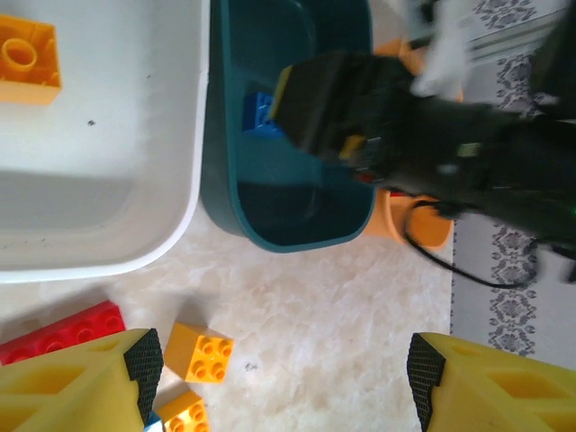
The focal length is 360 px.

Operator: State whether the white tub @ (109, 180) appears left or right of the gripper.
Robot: With the gripper as reference, the white tub @ (109, 180) sits to the left.
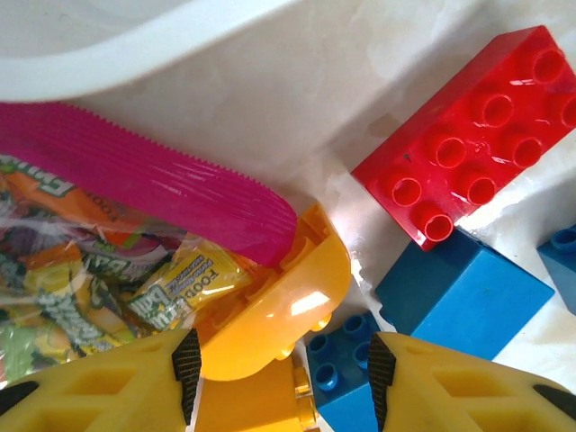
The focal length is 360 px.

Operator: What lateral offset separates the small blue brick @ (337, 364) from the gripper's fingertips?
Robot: The sideways correction needed to align the end effector with the small blue brick @ (337, 364) is 19 millimetres to the right.
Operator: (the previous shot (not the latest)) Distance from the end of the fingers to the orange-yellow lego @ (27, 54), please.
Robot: Straight-line range from the fingertips to the orange-yellow lego @ (27, 54): 187 millimetres.
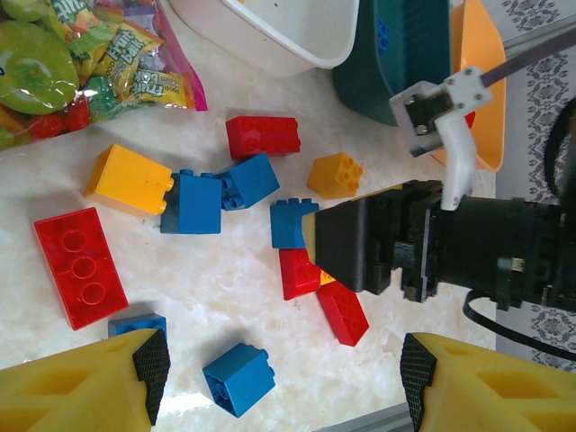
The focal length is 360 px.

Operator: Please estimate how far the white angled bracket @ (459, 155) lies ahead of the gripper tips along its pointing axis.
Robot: The remaining forward travel before the fingers are even with the white angled bracket @ (459, 155) is 123 millimetres.
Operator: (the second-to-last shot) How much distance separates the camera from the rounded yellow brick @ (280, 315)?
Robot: The camera's distance to the rounded yellow brick @ (280, 315) comes out to 105 millimetres.
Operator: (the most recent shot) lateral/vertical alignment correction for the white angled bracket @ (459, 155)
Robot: Getting the TCP in line with the white angled bracket @ (459, 155) takes 97 millimetres to the right and 18 millimetres up.
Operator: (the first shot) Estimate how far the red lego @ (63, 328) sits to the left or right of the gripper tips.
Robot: The lateral offset of the red lego @ (63, 328) from the gripper fingertips is 129 millimetres to the left.
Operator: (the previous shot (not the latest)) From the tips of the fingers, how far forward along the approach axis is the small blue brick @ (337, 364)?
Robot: Only counting the approach direction, the small blue brick @ (337, 364) is forward of the fingertip plane by 23 millimetres.
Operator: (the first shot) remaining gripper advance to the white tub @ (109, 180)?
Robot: The approach-axis offset between the TCP and the white tub @ (109, 180) is 152 millimetres.
